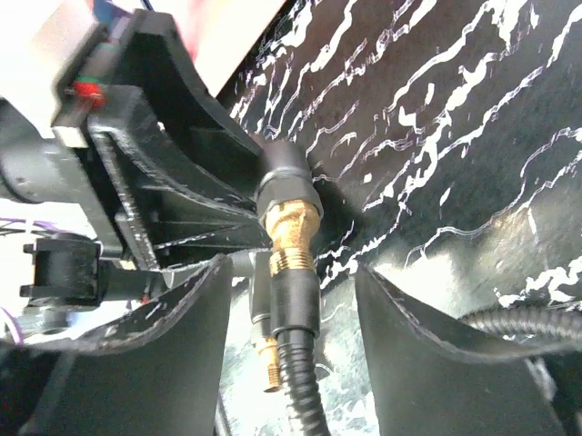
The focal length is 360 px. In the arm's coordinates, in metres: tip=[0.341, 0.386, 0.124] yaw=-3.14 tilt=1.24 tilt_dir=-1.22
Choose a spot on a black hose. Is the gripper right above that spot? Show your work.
Black hose: at (558, 324)
Spot straight below the gripper: (290, 268)
Gap right in the image: about 0.072 m
Gap up in the image: about -0.025 m
Image right, in the arm's axes = (cos(yaw), sin(yaw)) = (cos(-3.14), sin(-3.14)) = (-1.000, -0.002)
Image up, in the arm's axes = (-sin(yaw), cos(yaw)) = (0.002, -1.000)
Move = gap right * image right + gap up * image up = 0.072 * (-1.000, -0.002) + (-0.025) * (0.002, -1.000) = (-0.072, 0.025) m
Goal = tip + move = (0.341, 0.386) + (-0.072, 0.025) = (0.269, 0.411) m
Length of the move = sqrt((-0.072)^2 + 0.025^2) = 0.076 m
Lined up (within 0.02 m)? 0.076 >= 0.02, so no
